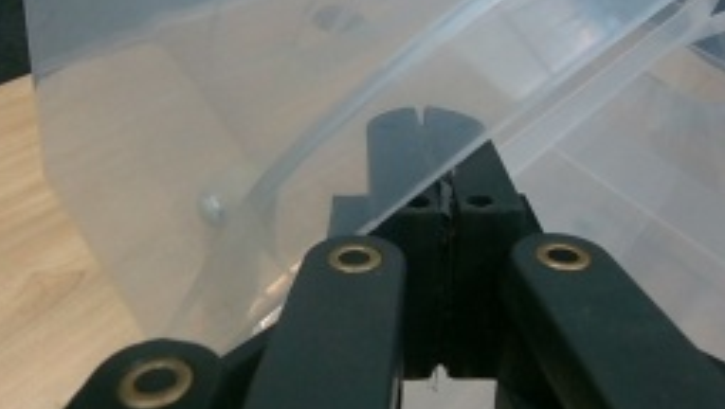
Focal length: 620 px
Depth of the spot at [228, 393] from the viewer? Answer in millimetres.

about 64 mm

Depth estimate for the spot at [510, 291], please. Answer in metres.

about 0.076 m

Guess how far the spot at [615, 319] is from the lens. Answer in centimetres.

about 6.5 cm

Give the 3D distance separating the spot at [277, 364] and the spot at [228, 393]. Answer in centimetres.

about 0.8 cm

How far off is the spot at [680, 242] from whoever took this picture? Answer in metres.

about 0.365 m

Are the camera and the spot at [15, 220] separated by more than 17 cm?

yes

